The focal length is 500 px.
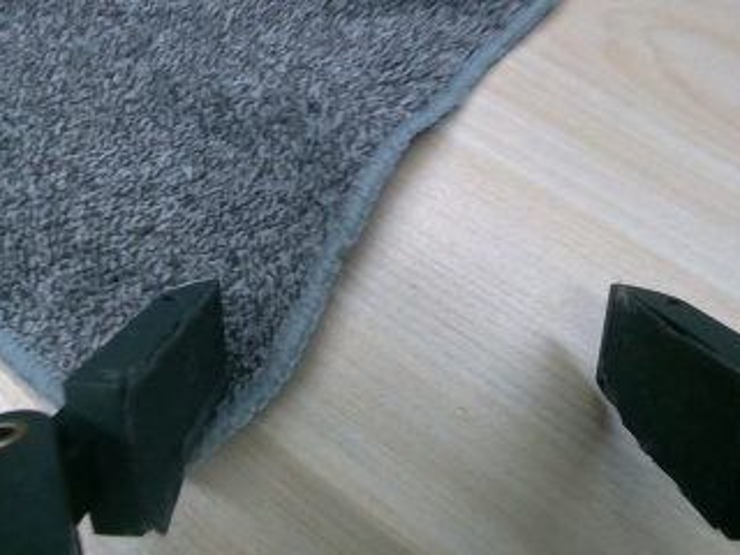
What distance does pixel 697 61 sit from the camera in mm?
146

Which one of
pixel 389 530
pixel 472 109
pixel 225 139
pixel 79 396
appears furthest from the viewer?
pixel 472 109

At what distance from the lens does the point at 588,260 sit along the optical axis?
0.391ft

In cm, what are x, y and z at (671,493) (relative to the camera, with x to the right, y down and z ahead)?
(6.0, 4.3, 10.0)

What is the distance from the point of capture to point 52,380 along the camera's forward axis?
91mm

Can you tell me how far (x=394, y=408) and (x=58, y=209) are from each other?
0.082 m

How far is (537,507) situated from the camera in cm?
9.7

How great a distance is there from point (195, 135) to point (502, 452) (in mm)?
98

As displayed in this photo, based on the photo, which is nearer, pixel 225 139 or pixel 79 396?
pixel 79 396

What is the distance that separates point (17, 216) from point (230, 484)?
7.1 cm

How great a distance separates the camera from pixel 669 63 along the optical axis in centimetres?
14.5

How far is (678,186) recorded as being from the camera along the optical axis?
0.128 m

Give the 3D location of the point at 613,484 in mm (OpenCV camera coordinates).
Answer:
(48, 41, 99)

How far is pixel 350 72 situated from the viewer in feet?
0.459

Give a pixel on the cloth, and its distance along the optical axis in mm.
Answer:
[114,128], 119 mm

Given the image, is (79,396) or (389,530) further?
(389,530)

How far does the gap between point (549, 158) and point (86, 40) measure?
0.128m

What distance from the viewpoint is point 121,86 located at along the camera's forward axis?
12.7cm
